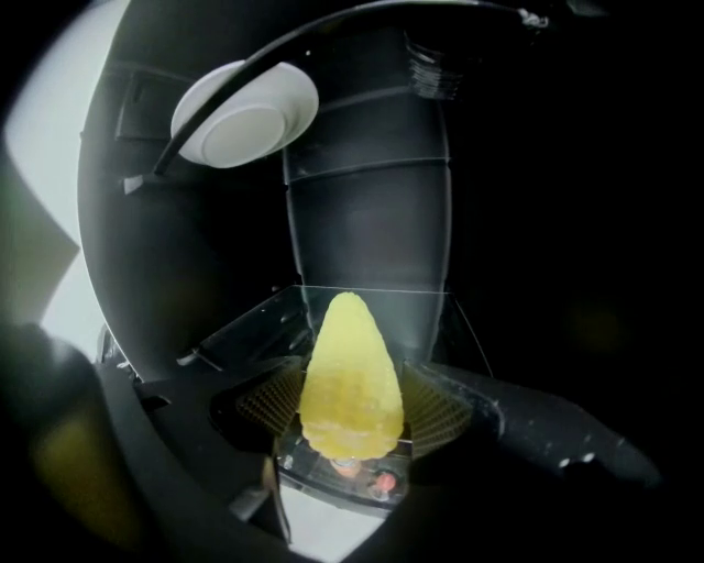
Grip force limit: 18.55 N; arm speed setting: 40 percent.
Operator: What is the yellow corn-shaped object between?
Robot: The two gripper fingers
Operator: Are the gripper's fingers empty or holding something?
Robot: They appear to be holding something yellow.
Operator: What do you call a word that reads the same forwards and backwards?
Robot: It is called a palindrome.
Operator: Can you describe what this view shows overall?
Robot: A black gripper is in the foreground with a yellow object shaped like an ear of corn between its fingers. A white bowl or dish is at the upper left, and most of the background is very dark. A bright white area shows along the left side.
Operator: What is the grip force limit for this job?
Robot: The grip force limit is 18.55 N.
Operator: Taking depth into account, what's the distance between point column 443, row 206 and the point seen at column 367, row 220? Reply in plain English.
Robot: The straight-line distance between point column 443, row 206 and the point seen at column 367, row 220 is 121 millimetres.
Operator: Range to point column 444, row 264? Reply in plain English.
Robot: Point column 444, row 264 has a depth from the camera of 244 millimetres.
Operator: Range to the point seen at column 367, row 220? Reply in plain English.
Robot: From the lens, the point seen at column 367, row 220 is about 265 millimetres away.
